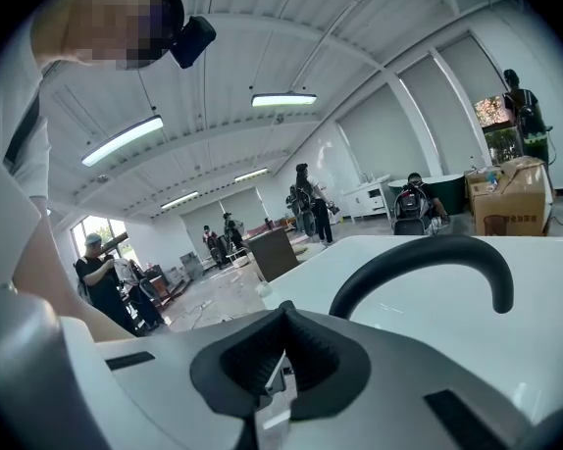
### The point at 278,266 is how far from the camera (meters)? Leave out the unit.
2.470

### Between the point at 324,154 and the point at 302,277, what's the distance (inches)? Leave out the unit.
238.8

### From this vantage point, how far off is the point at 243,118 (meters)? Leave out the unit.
3.697

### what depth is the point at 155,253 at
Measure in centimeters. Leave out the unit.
564.4

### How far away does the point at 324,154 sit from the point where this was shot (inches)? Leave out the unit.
229.8

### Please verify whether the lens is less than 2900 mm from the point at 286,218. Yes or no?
No

